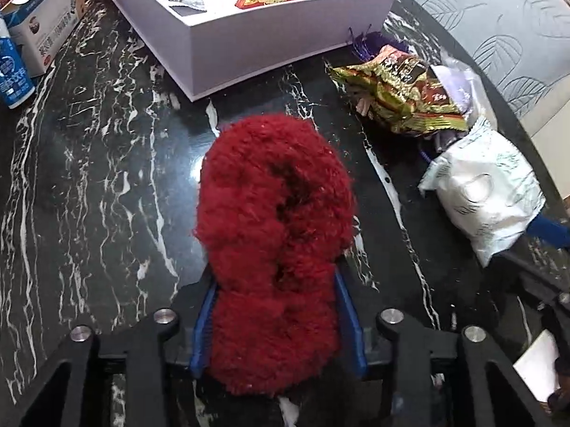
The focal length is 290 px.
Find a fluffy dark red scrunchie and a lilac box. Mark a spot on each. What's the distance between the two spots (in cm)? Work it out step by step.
Fluffy dark red scrunchie: pixel (277, 204), depth ≈ 9.7 cm
Lilac box: pixel (214, 49), depth ≈ 16.1 cm
Gap across the image ≈ 9.8 cm
Depth gap = 16.1 - 9.7 = 6.4 cm
Straight-line distance = sqrt(gap across the image^2 + depth gap^2) = sqrt(9.8^2 + 6.4^2) = 11.7 cm
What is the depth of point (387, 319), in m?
0.074
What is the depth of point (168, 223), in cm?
14.4
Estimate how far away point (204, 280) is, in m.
0.095
